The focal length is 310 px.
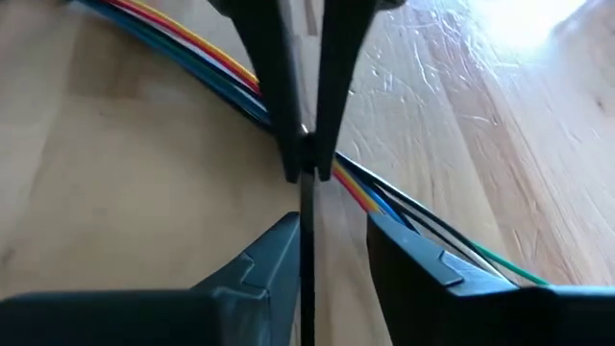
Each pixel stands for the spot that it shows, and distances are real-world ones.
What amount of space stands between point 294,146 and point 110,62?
0.090 m

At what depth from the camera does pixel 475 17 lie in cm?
20.7

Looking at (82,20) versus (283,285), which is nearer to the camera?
(283,285)

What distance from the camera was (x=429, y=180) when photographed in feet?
0.453

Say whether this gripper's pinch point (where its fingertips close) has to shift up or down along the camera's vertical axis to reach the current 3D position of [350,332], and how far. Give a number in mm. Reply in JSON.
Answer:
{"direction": "down", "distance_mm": 34}

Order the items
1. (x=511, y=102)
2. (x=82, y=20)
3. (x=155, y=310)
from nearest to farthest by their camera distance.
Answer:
(x=155, y=310), (x=82, y=20), (x=511, y=102)

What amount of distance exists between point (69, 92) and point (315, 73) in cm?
10.3

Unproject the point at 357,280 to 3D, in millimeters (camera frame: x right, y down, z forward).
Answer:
(18, 38, 111)

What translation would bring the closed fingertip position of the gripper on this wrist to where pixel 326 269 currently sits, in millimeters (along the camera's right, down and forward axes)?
(-4, 15, 1)

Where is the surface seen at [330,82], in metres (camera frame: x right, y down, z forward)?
(0.007, -0.029, 0.098)

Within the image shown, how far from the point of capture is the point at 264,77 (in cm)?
9.8

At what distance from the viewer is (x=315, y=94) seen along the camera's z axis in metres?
0.147

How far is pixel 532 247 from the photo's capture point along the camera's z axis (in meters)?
0.134

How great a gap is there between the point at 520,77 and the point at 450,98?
6.0 centimetres

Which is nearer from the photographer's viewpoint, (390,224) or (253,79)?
(390,224)

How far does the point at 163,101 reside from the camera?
0.127 meters

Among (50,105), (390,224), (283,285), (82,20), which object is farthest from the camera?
(82,20)

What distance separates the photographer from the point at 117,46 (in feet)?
0.441

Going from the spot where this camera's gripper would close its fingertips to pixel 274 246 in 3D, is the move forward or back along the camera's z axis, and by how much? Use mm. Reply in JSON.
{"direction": "back", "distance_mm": 34}

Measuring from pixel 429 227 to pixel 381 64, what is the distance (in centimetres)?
8.9

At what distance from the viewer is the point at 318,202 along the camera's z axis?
12.2 cm

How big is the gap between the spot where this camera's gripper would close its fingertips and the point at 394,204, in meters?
0.032

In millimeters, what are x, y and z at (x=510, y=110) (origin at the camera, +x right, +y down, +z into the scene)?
(112, -35, 172)

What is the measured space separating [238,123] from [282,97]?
0.037 m

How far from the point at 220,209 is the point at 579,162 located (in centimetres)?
18.5

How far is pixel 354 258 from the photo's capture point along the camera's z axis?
0.376 feet

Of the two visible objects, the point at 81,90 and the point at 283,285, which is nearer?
the point at 283,285
